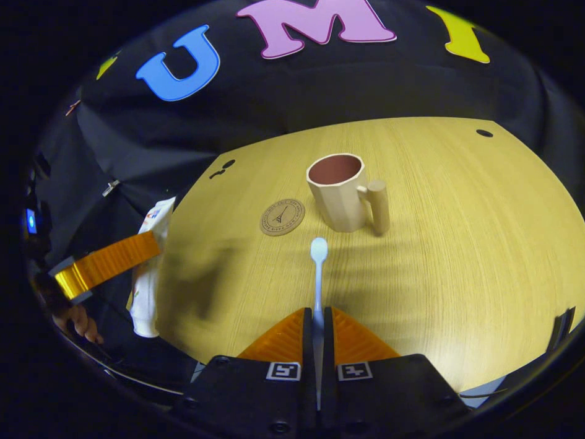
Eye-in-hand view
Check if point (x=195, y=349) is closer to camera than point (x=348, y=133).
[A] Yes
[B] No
[A]
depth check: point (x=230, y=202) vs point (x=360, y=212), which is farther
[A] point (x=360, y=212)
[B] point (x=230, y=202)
[B]
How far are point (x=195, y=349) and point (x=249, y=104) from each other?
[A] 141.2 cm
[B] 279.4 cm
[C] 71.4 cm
[C]
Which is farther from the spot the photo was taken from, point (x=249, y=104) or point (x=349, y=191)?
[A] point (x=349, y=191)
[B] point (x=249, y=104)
[B]
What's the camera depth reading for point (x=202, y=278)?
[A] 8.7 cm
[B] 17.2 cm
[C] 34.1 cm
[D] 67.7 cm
[C]
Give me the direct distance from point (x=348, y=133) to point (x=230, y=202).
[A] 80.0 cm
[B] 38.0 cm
[B]
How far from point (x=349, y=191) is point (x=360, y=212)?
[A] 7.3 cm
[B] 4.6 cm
[B]
